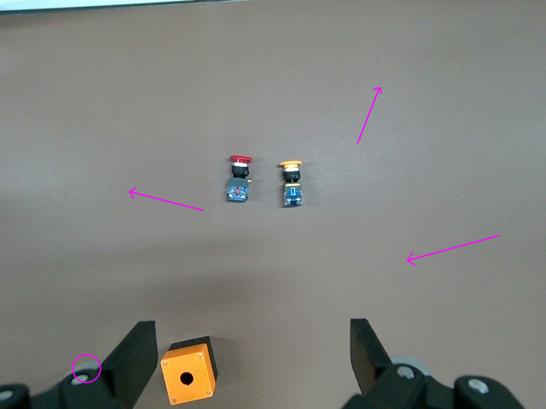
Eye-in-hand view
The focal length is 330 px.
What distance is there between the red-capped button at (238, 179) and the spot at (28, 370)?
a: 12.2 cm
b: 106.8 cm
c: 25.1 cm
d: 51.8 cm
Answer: d
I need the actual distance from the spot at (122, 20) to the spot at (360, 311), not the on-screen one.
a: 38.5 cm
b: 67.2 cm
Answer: b
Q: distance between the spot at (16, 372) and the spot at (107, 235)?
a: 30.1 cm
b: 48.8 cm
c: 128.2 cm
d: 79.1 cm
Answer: a
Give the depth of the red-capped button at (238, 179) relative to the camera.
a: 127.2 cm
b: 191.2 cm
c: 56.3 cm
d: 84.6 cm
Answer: c
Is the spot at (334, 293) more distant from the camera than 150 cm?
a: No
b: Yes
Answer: a
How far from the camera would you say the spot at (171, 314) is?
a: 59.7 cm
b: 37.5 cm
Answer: a
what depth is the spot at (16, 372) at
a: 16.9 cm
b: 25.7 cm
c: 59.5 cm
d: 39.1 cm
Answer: c
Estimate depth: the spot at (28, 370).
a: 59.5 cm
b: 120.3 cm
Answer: a
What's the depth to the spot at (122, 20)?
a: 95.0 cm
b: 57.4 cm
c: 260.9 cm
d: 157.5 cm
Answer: b
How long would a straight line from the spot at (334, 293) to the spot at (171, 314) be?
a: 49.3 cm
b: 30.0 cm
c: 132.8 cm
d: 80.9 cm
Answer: b
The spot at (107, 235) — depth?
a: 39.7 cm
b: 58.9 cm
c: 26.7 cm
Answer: b
